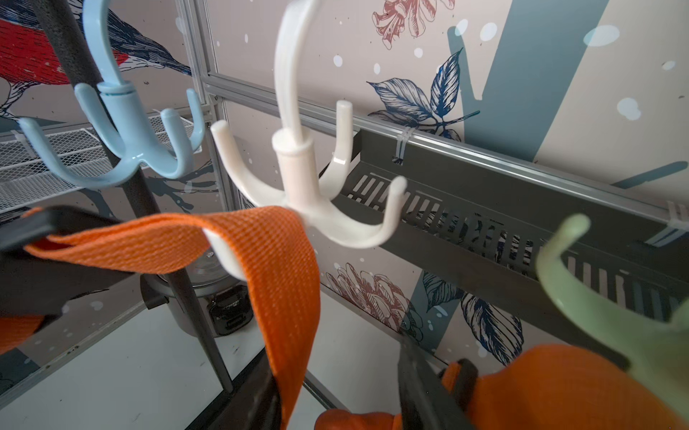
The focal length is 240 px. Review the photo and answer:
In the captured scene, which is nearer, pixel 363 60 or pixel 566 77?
pixel 566 77

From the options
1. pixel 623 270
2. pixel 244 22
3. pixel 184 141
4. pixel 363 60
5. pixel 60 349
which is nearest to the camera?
pixel 184 141

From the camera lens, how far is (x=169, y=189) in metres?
0.57

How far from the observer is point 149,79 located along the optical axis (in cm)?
46.5

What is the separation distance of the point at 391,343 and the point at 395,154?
405 mm

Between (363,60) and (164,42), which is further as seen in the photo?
(164,42)

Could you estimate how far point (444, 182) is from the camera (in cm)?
33.6

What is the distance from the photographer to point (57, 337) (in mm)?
489

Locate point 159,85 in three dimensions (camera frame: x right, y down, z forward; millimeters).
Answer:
(-366, -238, 483)

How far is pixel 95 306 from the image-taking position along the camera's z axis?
1.734ft

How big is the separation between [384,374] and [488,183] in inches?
15.91

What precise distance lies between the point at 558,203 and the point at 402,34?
0.28 meters

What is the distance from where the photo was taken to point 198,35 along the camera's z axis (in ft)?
1.59

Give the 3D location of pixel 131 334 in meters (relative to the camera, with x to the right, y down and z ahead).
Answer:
(-0.440, 0.238, 0.503)

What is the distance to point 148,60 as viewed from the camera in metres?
0.45

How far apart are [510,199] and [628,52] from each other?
16.4 centimetres

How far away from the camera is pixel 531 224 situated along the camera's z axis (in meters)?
0.30
